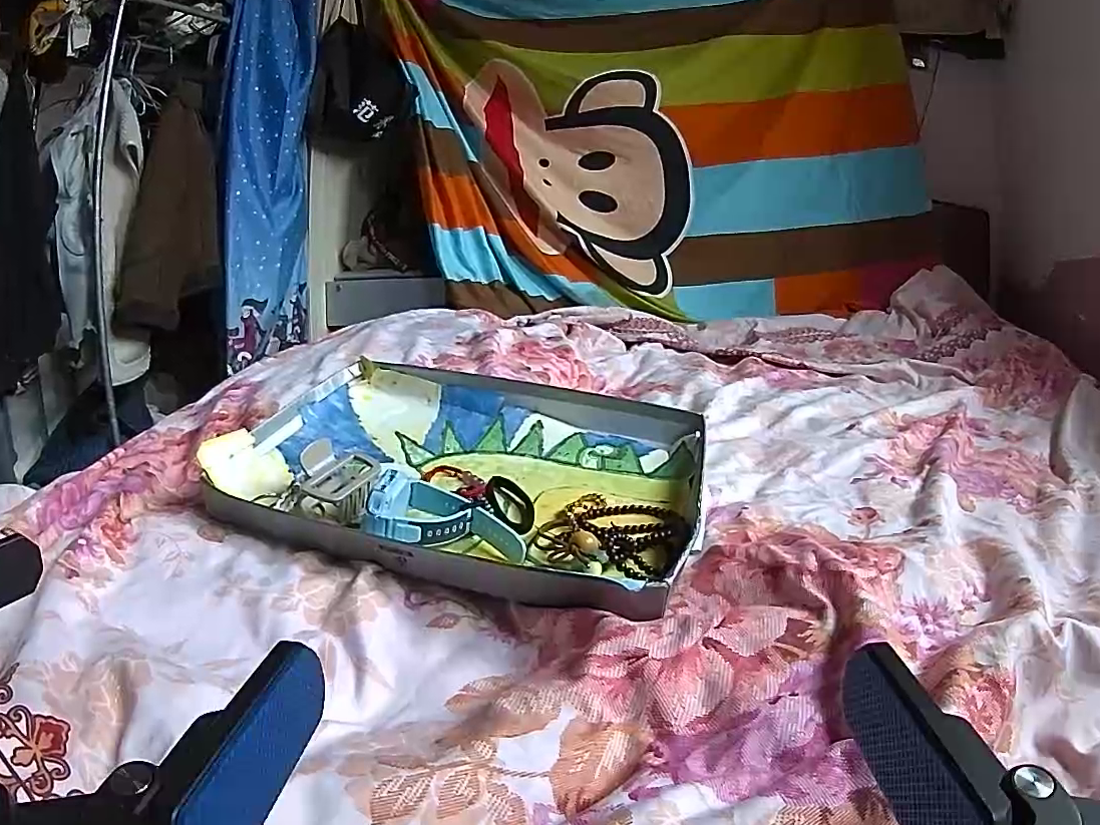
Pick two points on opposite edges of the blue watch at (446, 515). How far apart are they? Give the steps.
True size ≈ 9.8 cm
Edge pixels: (366, 497), (516, 531)
Size in pixels = √((516 − 366)² + (531 − 497)²) = 154 px
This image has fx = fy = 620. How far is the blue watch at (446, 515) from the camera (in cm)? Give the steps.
Depth = focal length × true size / size in pixels = 620 × 9.8 / 154 = 39.5 cm
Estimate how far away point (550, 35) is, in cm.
145.5
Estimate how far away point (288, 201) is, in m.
1.218
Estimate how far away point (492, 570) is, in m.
0.350
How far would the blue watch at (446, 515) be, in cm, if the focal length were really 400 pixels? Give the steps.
Depth = focal length × true size / size in pixels = 400 × 9.8 / 154 = 25.5 cm
